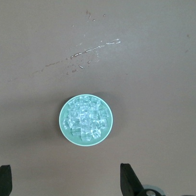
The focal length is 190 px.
Laterally, the bowl at <61, 120> lies away from the gripper tips by 28 mm to the left.
The distance from the camera to the bowl at <61, 120> is 467 mm.
